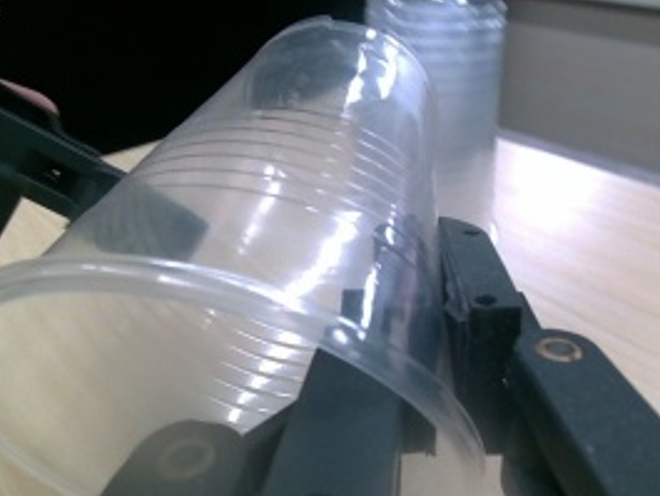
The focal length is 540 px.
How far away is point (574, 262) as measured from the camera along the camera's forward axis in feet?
1.201

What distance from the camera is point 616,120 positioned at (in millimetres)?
1399

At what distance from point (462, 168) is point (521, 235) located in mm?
218

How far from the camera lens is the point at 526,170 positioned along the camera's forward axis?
1.627ft

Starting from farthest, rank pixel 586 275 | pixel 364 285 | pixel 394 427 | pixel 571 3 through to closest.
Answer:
pixel 571 3 > pixel 586 275 > pixel 364 285 > pixel 394 427

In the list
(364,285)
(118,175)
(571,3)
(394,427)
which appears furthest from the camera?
(571,3)

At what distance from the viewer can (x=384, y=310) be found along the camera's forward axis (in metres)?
0.083

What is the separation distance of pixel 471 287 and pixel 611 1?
1.542 metres

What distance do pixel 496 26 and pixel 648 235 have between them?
29.0 cm

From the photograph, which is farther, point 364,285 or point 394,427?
point 364,285

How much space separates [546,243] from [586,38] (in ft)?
4.148

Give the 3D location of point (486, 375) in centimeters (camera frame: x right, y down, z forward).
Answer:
(2.4, 2.0, 8.2)

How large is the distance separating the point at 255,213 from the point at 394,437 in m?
0.046

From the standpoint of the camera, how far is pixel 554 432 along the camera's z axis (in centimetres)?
6.1

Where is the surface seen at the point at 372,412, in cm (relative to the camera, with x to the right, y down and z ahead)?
(0.5, 1.9, 6.4)

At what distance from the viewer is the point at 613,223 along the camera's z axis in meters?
0.411

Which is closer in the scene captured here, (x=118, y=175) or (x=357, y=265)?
(x=357, y=265)

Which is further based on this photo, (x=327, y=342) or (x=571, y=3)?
(x=571, y=3)

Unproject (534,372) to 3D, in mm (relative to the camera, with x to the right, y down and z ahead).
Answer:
(26, 16, 68)

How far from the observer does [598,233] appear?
15.72 inches

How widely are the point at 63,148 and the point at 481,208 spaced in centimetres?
15.1

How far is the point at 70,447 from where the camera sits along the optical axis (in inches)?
4.89

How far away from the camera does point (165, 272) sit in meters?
0.076
